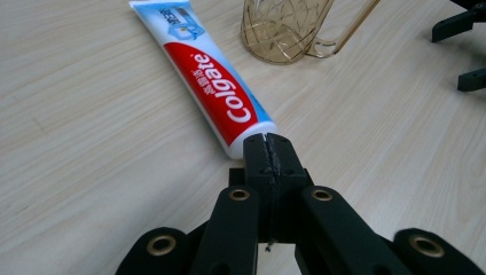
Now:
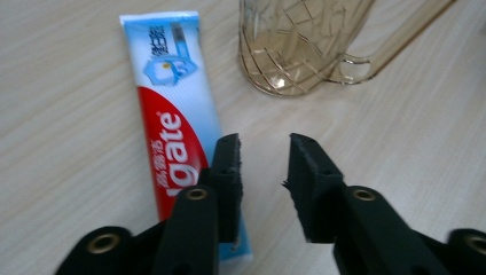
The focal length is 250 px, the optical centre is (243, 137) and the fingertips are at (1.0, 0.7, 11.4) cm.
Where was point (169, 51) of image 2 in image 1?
[180, 21]
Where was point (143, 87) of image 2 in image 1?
[171, 42]
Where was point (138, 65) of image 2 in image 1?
[160, 31]
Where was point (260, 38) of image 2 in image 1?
[260, 14]
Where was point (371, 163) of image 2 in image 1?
[335, 110]
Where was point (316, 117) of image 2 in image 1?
[296, 78]
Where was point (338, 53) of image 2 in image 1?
[313, 28]
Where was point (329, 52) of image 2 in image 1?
[307, 26]
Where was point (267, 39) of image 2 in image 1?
[265, 14]
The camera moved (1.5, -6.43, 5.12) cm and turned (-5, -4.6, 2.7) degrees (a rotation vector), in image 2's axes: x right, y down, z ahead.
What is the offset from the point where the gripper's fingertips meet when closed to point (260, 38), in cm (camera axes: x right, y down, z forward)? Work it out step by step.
In image 1: (260, 14)
Lens distortion: small
Corrected for the turn = (260, 14) rotated by (5, 4.6, -2.7) degrees = (275, -17)
Disparity in y = -17 - 38 = -55 px
Pixels from centre = -17 - 137 = -154 px
Depth = (focal length * move down - pixels from centre * move ahead) / disparity = (250 * (-6.43) - (-154) * 5.12) / (-55) = (-1607.5 - (-788.48)) / (-55) = -819.02 / (-55) = 14.9 cm
Right of the camera = (x - centre x) * depth / focal length = (260 - 243) * 14.9 / 250 = 1.0 cm
Down from the camera = (y - centre y) * depth / focal length = (38 - 137) * 14.9 / 250 = -5.9 cm
From the fingertips = (right, down, depth) - fingertips = (1.0, -5.9, 14.9) - (1.0, 0.7, 11.4) = (0.0, -6.6, 3.5) cm
If I closed now, would that point be between the fingertips? no
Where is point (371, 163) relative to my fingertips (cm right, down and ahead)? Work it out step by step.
In image 1: (335, 110)
Lens distortion: small
Corrected for the turn = (335, 110) rotated by (5, 4.6, -2.7) degrees = (358, 81)
Disparity in y = 81 - 163 = -82 px
Pixels from centre = 81 - 137 = -56 px
Depth = (focal length * move down - pixels from centre * move ahead) / disparity = (250 * (-6.43) - (-56) * 5.12) / (-82) = (-1607.5 - (-286.72)) / (-82) = -1320.78 / (-82) = 16.1 cm
Right of the camera ~ 8.4 cm
Down from the camera ~ 1.7 cm
From the fingertips = (right, down, depth) - fingertips = (8.4, 1.7, 16.1) - (1.0, 0.7, 11.4) = (7.4, 1.0, 4.7) cm
If I closed now, would that point be between the fingertips? no
